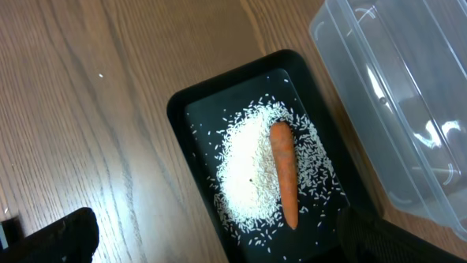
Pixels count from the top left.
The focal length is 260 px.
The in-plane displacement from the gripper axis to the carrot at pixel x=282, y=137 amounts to 8 centimetres to the right and 8 centimetres down.
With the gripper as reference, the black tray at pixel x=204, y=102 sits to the left.
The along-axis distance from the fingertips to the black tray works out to 26 centimetres.
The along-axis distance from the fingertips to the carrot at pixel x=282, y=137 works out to 22 centimetres.
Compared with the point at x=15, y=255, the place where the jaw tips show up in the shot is higher.
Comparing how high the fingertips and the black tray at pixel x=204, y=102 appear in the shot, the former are lower.
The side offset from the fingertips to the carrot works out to 8 centimetres to the right.
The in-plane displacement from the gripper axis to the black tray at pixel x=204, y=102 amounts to 2 centimetres to the left and 5 centimetres down.
